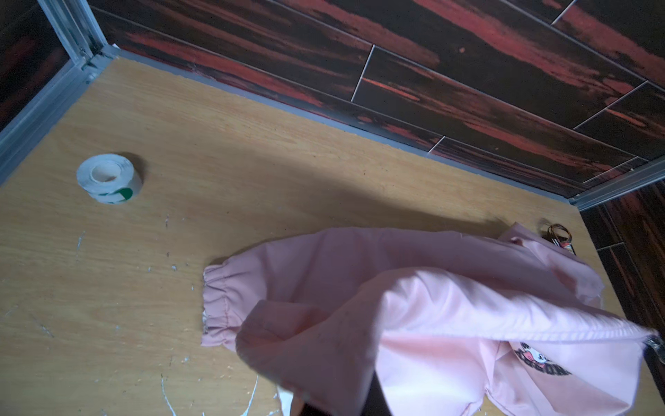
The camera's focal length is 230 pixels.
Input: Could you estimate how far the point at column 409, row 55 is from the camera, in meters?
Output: 0.388 m
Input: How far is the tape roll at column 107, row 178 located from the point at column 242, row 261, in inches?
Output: 7.4 in
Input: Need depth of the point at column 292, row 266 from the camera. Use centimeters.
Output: 33.0 cm
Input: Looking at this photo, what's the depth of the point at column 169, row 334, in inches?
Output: 10.4 in
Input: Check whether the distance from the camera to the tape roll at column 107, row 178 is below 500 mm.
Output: Yes
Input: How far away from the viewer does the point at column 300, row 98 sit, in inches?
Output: 18.8 in
